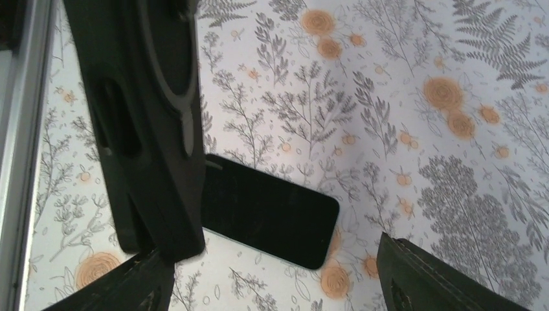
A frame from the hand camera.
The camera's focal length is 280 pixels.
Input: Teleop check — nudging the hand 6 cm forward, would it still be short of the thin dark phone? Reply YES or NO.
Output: YES
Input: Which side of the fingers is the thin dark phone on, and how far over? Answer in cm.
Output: 1.9 left
